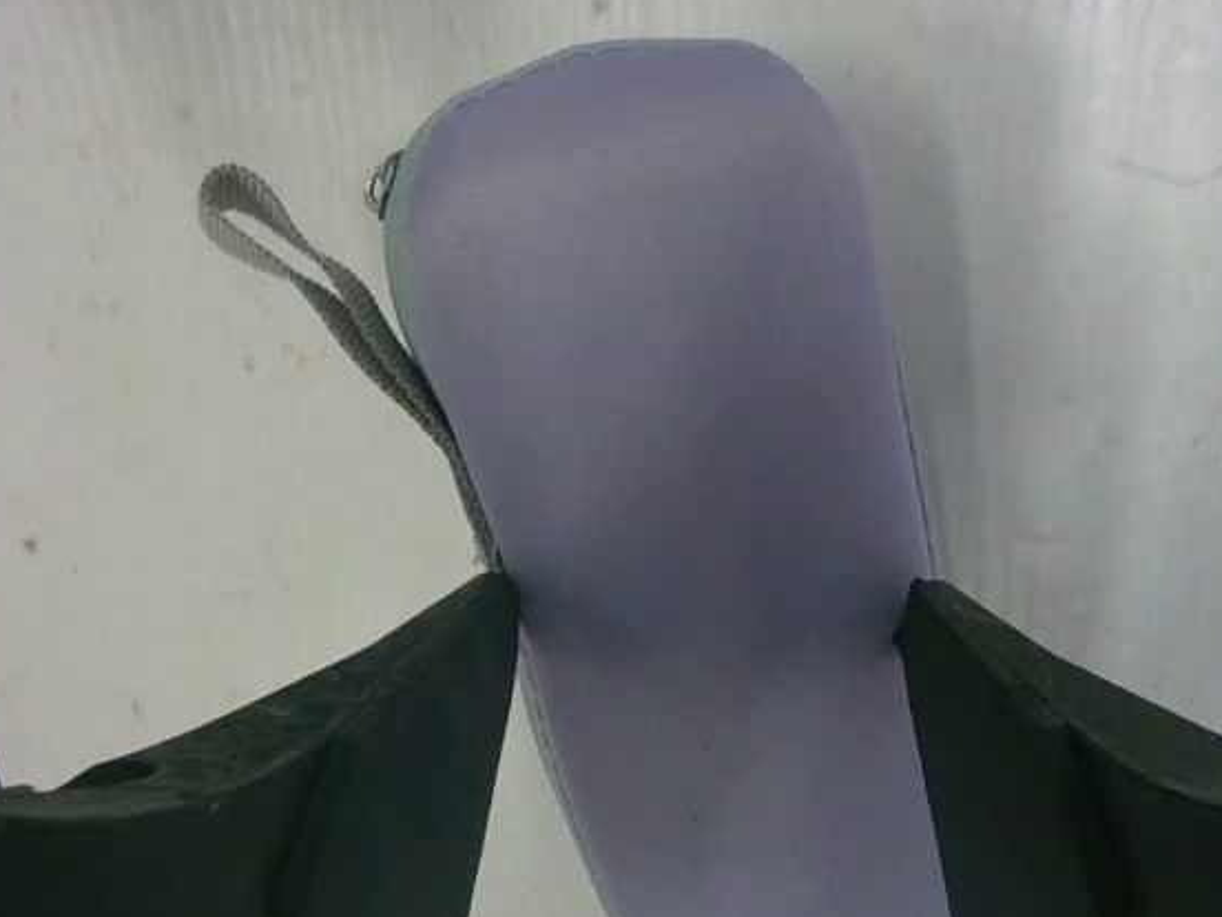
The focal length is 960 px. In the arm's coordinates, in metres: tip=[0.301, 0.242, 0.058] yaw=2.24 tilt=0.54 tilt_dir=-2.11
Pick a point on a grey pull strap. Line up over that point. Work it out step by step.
Grey pull strap: pixel (233, 191)
Where the gripper would land: (706, 601)
Gap right in the picture: about -0.108 m
Gap up in the picture: about 0.056 m
Picture right, in the arm's axes = (cos(yaw), sin(yaw)) = (cos(2.24), sin(2.24)) = (-0.620, 0.784)
Picture up, in the arm's axes = (-sin(yaw), cos(yaw)) = (-0.784, -0.620)
Move = gap right * picture right + gap up * picture up = -0.108 * (-0.620, 0.784) + 0.056 * (-0.784, -0.620) = (0.023, -0.119) m
Goal = tip + move = (0.301, 0.242) + (0.023, -0.119) = (0.324, 0.123) m
Length of the move = sqrt(0.023^2 + (-0.119)^2) = 0.121 m
Lined up before moving (within 0.02 m)? 0.121 >= 0.02, so no
